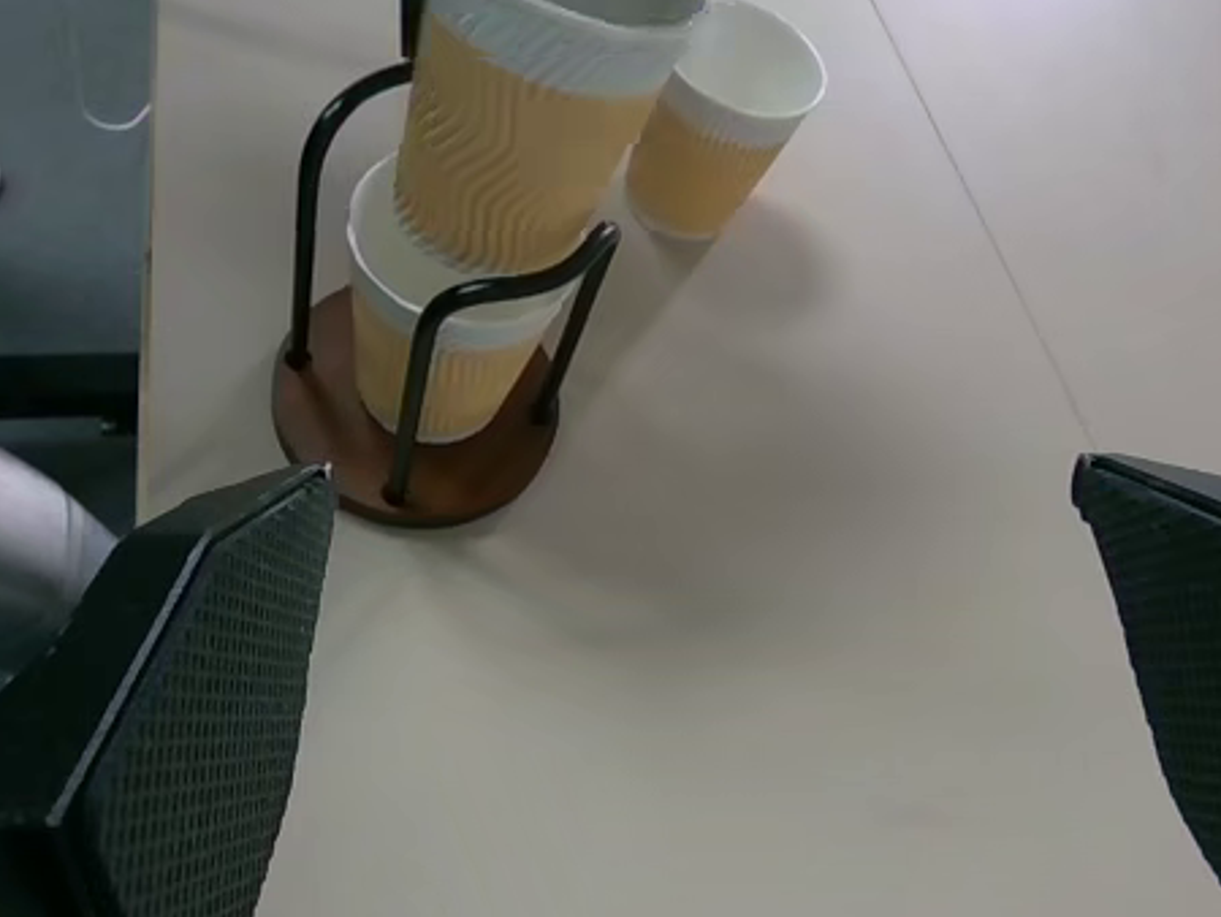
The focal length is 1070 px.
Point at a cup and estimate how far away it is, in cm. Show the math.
Position in the image: (747, 82)
Opposite edges: (640, 221), (787, 23)
Size in the image = √((787 − 640)² + (221 − 23)²) = 247 px
True size ≈ 10.2 cm
Distance from the camera = focal length × true size ÷ size in the image = 1070 × 10.2 ÷ 247 = 44.2 cm
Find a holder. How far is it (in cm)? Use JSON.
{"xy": [476, 476], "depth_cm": 36.7}
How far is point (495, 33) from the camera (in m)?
0.243
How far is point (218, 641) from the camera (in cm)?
7.5
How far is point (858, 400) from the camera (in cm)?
44.1
